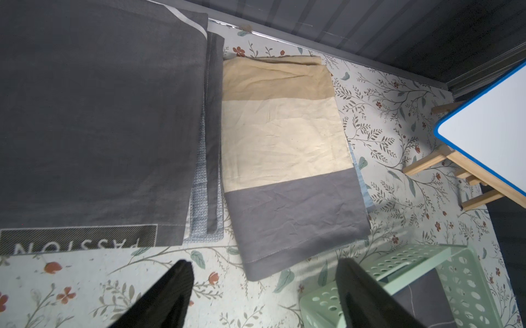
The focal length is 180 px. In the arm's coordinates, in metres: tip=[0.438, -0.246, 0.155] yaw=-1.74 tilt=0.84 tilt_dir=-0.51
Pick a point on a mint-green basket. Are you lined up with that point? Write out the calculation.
Mint-green basket: at (475, 311)
Where the gripper would land if lowered vertically: (221, 243)
Offset right in the picture ≈ 0.369 m
Offset up in the picture ≈ -0.095 m
Picture right, in the arm's axes = (cos(yaw), sin(yaw)) = (cos(-1.74), sin(-1.74)) = (-0.168, -0.986)
Picture up, in the arm's axes = (-sin(yaw), cos(yaw)) = (0.986, -0.168)
Move = offset right × picture right + offset up × picture up = 0.369 × (-0.168, -0.986) + (-0.095) × (0.986, -0.168) = (-0.156, -0.348) m
New position = tip + move = (0.438, -0.246) + (-0.156, -0.348) = (0.282, -0.594) m
Distance to move = √((-0.156)² + (-0.348)²) = 0.381 m
Lined up (within 0.02 m)? 0.381 ≥ 0.02, so no
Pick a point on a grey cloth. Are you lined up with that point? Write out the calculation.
Grey cloth: at (103, 71)
Where the gripper would land if lowered vertically: (221, 243)
Offset right in the picture ≈ -0.139 m
Offset up in the picture ≈ 0.164 m
Picture right, in the arm's axes = (cos(yaw), sin(yaw)) = (cos(-1.74), sin(-1.74)) = (-0.168, -0.986)
Picture up, in the arm's axes = (-sin(yaw), cos(yaw)) = (0.986, -0.168)
Move = offset right × picture right + offset up × picture up = -0.139 × (-0.168, -0.986) + 0.164 × (0.986, -0.168) = (0.185, 0.110) m
New position = tip + move = (0.438, -0.246) + (0.185, 0.110) = (0.623, -0.136) m
Distance to move = √(0.185² + 0.110²) = 0.215 m
Lined up (within 0.02 m)? 0.215 ≥ 0.02, so no
